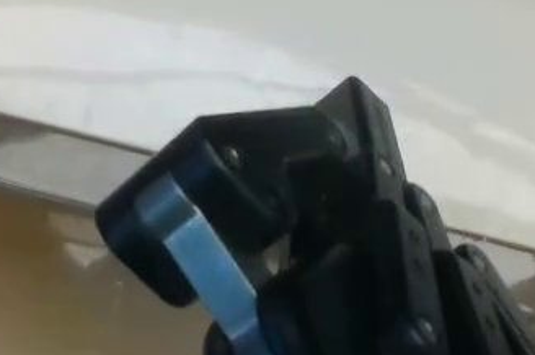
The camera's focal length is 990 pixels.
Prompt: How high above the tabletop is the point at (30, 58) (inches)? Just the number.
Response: 8.8

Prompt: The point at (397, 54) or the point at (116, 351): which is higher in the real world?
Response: point at (397, 54)

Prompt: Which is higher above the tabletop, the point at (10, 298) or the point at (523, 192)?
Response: point at (523, 192)

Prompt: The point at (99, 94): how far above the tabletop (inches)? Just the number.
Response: 8.8

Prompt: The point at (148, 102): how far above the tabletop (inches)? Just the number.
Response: 8.8

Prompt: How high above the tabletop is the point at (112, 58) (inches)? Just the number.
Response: 8.8

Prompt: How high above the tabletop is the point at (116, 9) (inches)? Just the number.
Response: 8.7

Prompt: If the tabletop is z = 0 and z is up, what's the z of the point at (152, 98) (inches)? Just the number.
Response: 8.8

